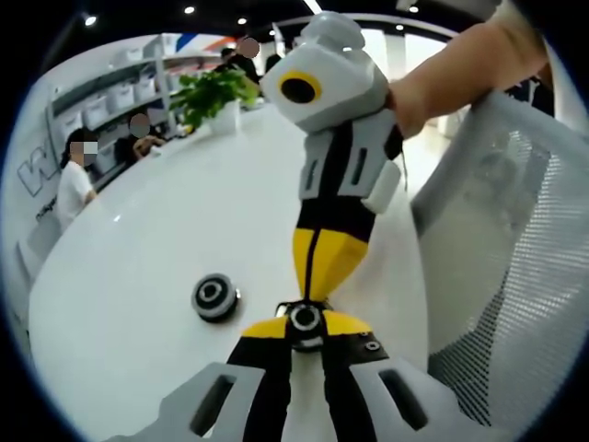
Q1. Find the distance between the spot at pixel x=245, y=192 and the camera.
A: 16.8 cm
B: 29.4 cm
A1. B

Q2. Which sits in front relative to the camera, the spot at pixel x=340, y=265 or the spot at pixel x=190, y=312?
A: the spot at pixel x=190, y=312
B: the spot at pixel x=340, y=265
A2. B

Q3. Depth to the spot at pixel x=339, y=284, please.
A: 66.6 cm
B: 38.2 cm
C: 21.8 cm
D: 12.5 cm
A3. D

Q4. Is the distance from the camera to the spot at pixel x=151, y=200 smaller than the distance from the camera to the spot at pixel x=411, y=312?
A: No
B: Yes
A4. A

Q5. Compute the depth of the spot at pixel x=375, y=279 in camera coordinates.
A: 16.0 cm
B: 30.2 cm
A5. A

Q6. If you measured straight from the spot at pixel x=340, y=265 to the spot at pixel x=375, y=279 with a ruler, what would you get?
A: 4.0 cm
B: 6.1 cm
A6. B

